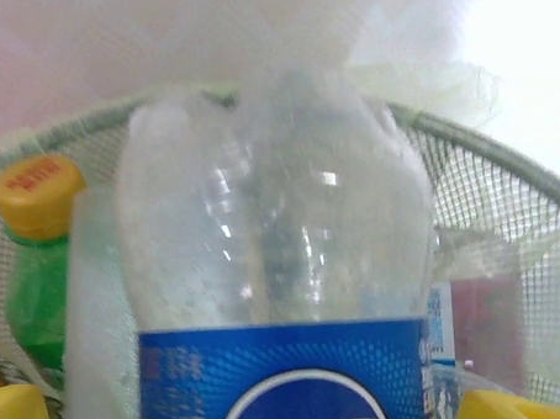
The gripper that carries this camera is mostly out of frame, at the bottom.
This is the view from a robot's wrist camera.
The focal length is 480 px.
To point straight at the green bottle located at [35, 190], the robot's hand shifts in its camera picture up.
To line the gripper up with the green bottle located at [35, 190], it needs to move 0.074 m left.
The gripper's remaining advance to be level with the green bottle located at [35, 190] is 0.084 m.
